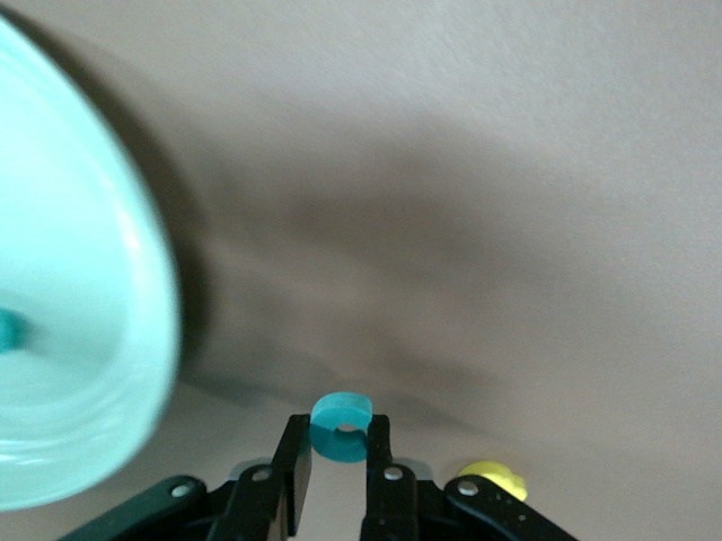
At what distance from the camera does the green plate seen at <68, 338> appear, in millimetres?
Approximately 168 mm
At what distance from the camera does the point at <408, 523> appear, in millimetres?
Approximately 90 mm
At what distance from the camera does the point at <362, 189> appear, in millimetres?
Approximately 145 mm
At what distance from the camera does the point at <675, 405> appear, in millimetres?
Approximately 166 mm
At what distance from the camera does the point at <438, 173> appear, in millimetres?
Approximately 141 mm
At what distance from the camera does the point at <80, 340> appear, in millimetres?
Approximately 168 mm
